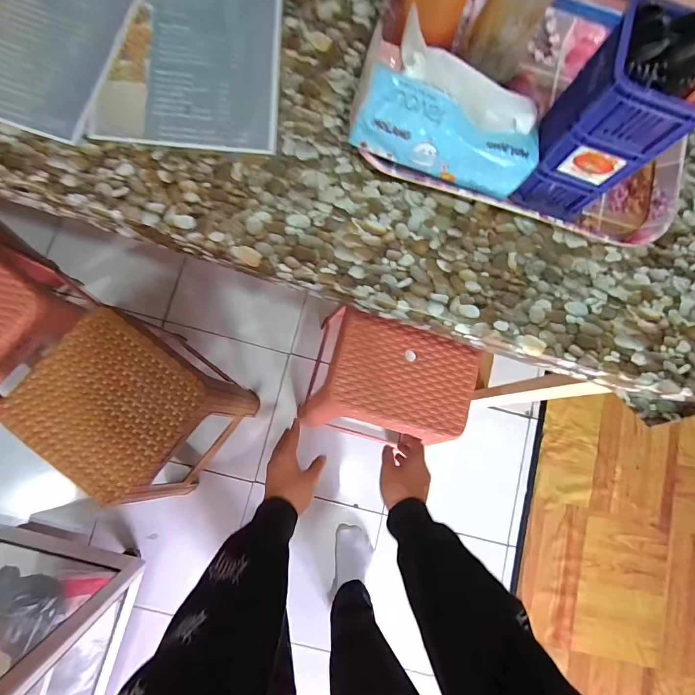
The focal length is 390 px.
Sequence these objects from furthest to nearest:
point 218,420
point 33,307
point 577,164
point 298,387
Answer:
point 298,387 → point 218,420 → point 33,307 → point 577,164

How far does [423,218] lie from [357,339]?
0.317 metres

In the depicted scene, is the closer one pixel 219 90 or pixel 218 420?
pixel 219 90

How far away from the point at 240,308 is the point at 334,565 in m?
0.832

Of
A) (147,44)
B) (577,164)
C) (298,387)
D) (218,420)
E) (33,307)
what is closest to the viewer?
(577,164)

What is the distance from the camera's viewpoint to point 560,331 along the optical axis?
48.7 centimetres

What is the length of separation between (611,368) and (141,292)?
117.5 centimetres

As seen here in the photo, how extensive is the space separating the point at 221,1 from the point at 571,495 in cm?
146.0

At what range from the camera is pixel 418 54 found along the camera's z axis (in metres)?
0.430

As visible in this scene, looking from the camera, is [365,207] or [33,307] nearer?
[365,207]

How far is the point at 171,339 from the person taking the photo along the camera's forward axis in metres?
0.983

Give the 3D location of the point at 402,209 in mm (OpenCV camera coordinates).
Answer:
(64, -166, 490)

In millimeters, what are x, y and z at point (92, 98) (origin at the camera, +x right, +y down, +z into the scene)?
(-305, -294, 460)

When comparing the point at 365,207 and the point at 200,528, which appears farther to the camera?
the point at 200,528

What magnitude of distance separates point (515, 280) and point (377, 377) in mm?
333

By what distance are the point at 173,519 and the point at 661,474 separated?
5.093 feet

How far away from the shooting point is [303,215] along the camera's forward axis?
0.473m

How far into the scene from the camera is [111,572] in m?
0.883

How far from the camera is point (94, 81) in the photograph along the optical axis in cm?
46.3

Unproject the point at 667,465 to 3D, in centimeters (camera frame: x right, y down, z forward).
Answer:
(104.9, 39.5, 132.3)

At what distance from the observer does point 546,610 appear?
1166 millimetres

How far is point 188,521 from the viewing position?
1080 millimetres

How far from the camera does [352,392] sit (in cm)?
73.4
